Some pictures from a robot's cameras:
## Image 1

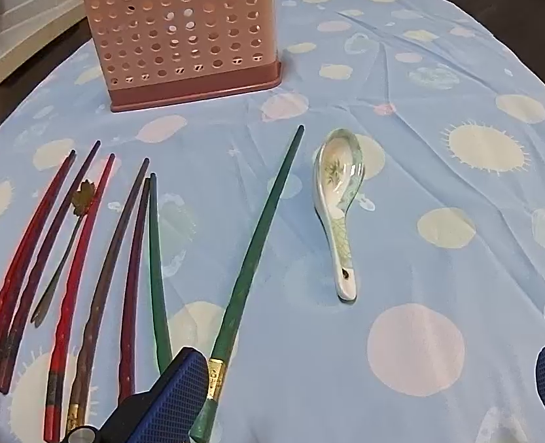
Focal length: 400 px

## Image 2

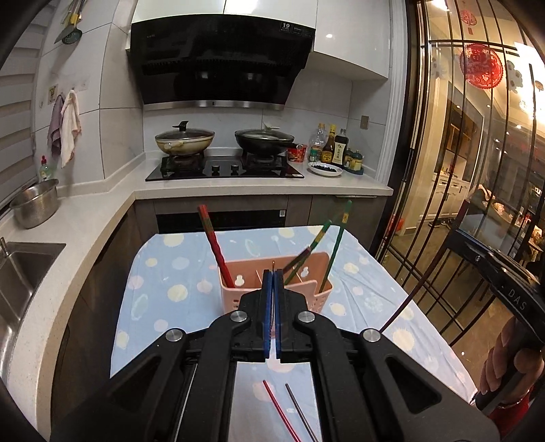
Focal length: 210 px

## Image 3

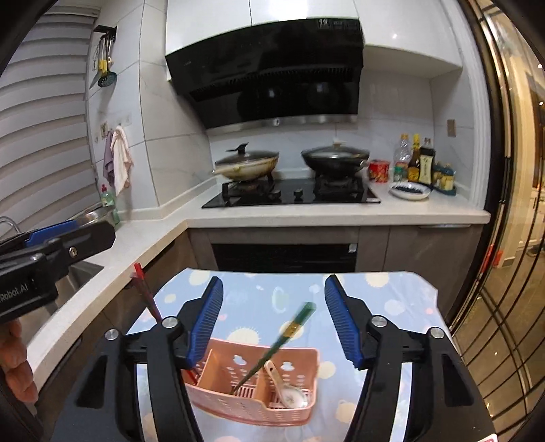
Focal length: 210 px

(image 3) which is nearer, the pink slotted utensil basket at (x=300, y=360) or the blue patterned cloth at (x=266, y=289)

The pink slotted utensil basket.

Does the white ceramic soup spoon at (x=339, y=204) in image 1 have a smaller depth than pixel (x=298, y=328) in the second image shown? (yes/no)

No.

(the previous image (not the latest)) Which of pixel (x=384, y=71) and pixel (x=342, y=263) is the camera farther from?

Pixel (x=384, y=71).

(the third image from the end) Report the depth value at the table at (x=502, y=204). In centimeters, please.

About 22.8 centimeters.

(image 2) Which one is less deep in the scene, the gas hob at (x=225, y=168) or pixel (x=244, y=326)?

Pixel (x=244, y=326).

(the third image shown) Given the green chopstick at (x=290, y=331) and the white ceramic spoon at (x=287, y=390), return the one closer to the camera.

The green chopstick.

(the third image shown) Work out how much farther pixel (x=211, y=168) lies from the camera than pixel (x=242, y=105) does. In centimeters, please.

About 29.7 centimeters.

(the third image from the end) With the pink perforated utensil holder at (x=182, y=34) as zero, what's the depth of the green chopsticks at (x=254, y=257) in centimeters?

About -11.2 centimeters.

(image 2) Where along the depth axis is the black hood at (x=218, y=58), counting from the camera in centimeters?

About 74.5 centimeters.

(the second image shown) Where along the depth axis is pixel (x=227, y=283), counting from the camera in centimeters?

About 29.8 centimeters.

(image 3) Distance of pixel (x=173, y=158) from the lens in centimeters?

About 91.2 centimeters.

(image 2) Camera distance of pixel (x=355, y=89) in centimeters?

About 124.0 centimeters.

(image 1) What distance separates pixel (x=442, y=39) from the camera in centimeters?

About 44.0 centimeters.

